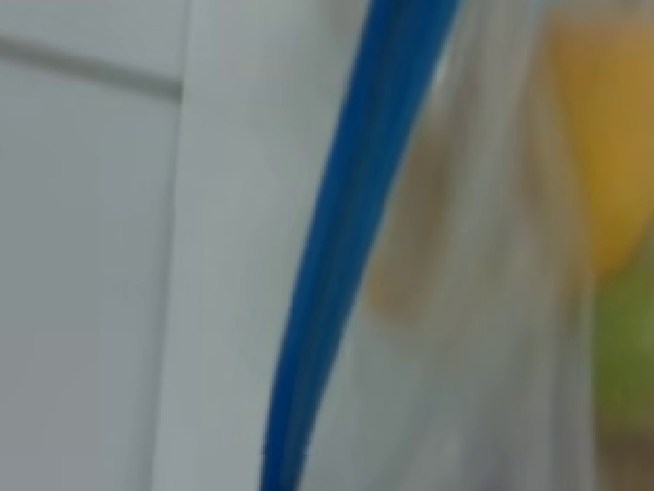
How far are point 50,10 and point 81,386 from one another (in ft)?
0.566

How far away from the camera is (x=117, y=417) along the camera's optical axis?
53.0 centimetres

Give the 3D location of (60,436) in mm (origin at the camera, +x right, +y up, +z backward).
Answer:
(-119, -85, -511)

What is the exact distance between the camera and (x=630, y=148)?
326mm

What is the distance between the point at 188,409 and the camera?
52.4cm

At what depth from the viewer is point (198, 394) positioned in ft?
1.702

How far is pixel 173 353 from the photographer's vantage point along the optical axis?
0.549 m

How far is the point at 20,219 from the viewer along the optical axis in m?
0.512

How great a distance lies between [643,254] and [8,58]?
1.025 feet

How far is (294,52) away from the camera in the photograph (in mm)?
507

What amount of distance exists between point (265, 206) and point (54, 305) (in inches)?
4.23

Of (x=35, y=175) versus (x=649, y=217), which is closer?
(x=649, y=217)

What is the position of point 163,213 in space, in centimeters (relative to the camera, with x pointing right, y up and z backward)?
(-7.9, 1.5, -55.9)

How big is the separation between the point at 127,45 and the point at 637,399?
13.04 inches

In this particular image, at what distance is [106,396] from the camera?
1.733 ft
